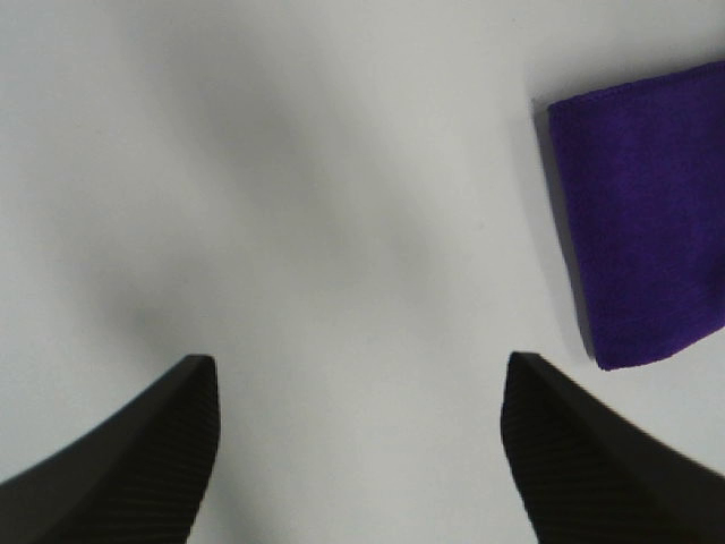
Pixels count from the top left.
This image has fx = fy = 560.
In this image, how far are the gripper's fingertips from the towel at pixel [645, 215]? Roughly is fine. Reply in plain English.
Measured from the fingertips, the towel is 8 inches away.
